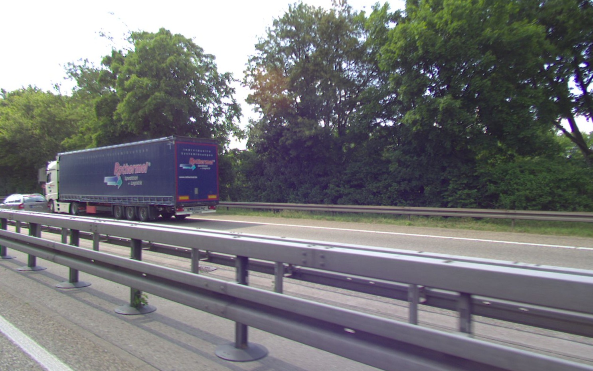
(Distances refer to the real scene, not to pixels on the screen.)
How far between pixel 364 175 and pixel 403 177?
2.06 m

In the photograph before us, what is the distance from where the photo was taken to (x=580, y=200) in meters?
15.3

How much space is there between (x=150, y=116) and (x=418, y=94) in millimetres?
20900

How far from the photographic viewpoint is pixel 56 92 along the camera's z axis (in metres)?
46.3

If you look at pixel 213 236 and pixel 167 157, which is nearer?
pixel 213 236

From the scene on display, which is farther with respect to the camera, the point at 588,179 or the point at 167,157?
the point at 167,157

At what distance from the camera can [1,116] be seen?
5108cm

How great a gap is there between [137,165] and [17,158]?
37.1m

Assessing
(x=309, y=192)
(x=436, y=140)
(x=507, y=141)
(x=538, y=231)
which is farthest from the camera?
(x=309, y=192)

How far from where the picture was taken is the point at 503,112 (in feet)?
55.1

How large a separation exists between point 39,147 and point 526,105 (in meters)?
46.7

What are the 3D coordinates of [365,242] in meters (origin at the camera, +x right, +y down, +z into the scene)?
(2.13, 1.69, 12.30)

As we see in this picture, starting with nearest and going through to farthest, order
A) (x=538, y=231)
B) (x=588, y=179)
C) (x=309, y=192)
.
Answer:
(x=538, y=231)
(x=588, y=179)
(x=309, y=192)

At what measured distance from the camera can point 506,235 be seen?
13321 mm

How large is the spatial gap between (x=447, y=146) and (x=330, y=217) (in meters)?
6.28

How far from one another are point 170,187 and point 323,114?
911 cm

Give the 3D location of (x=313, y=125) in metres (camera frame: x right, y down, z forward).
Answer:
(0.91, -3.04, 20.97)

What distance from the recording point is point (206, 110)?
36.5 metres

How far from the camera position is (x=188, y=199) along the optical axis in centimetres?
1736

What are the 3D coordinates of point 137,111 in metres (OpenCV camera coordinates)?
(-11.98, -5.39, 29.59)

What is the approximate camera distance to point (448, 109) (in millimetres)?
16064

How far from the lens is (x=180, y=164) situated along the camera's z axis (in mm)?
17766
